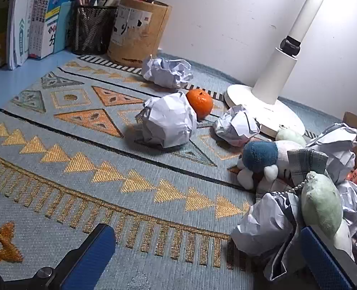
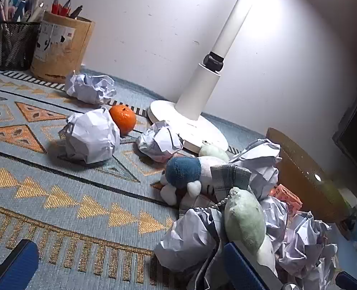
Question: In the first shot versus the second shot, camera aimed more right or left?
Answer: left

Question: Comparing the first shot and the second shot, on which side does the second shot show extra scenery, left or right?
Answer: right

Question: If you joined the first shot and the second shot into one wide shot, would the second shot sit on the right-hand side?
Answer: yes

